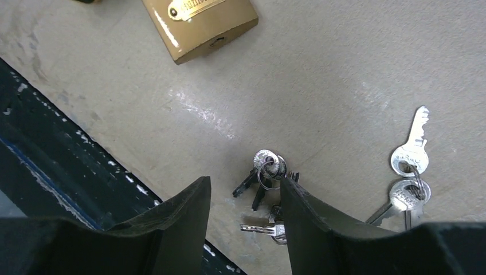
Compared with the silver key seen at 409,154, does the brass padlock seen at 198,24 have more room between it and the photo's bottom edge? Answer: Yes
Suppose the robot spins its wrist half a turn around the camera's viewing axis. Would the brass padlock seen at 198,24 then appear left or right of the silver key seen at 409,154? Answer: Right
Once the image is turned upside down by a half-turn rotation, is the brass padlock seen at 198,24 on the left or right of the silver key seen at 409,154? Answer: Right
